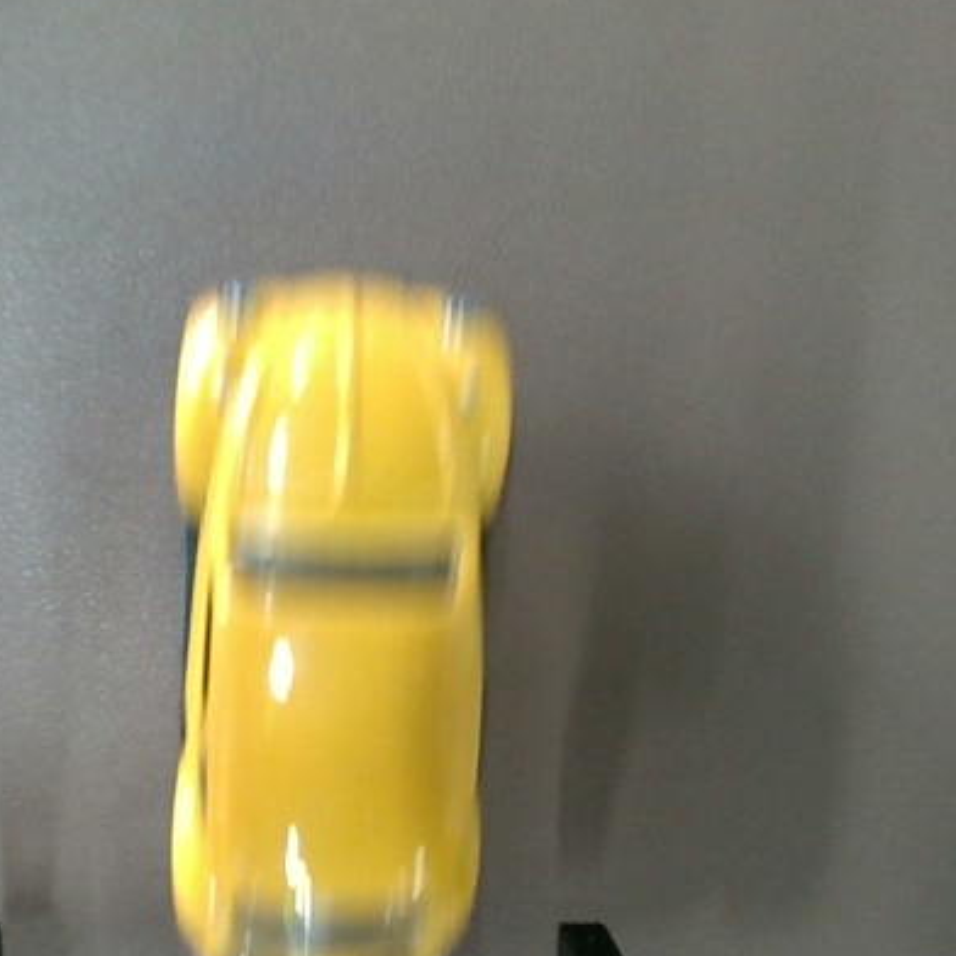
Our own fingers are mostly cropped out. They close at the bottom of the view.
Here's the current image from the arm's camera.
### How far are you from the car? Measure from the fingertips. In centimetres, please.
approximately 7.2 cm

